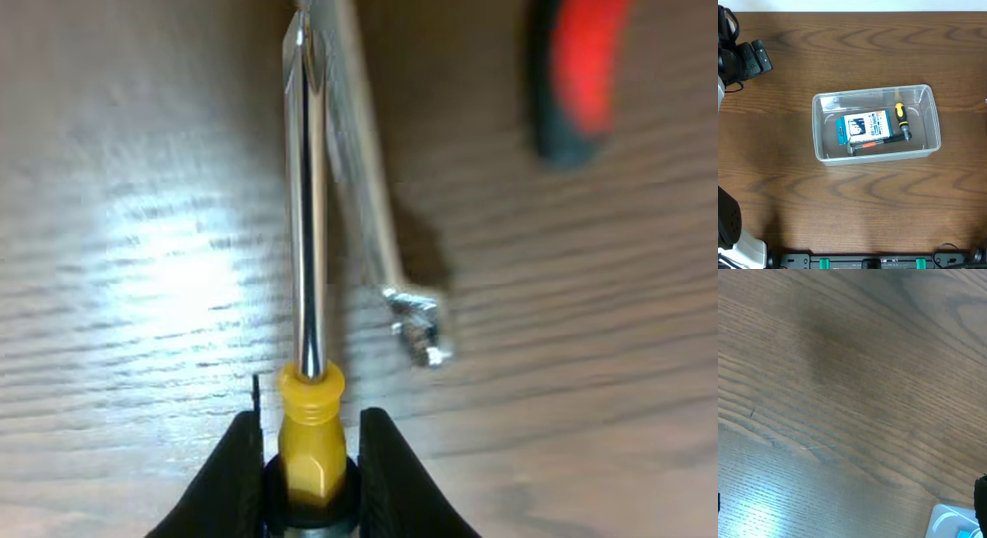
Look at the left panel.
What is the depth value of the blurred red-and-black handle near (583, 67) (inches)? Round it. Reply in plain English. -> Along the camera's viewing axis, the blurred red-and-black handle near (583, 67) is 4 in out.
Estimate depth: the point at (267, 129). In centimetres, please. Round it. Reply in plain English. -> The camera sees the point at (267, 129) at a depth of 10 cm.
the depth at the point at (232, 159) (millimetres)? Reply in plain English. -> From the viewpoint of this photo, the point at (232, 159) is 105 mm away.
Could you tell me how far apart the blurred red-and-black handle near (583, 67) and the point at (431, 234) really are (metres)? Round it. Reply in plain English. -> The real-world distance between the blurred red-and-black handle near (583, 67) and the point at (431, 234) is approximately 0.04 m.
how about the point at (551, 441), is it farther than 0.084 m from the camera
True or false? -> true
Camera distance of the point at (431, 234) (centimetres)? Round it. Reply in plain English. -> From the lens, the point at (431, 234) is about 12 cm away.
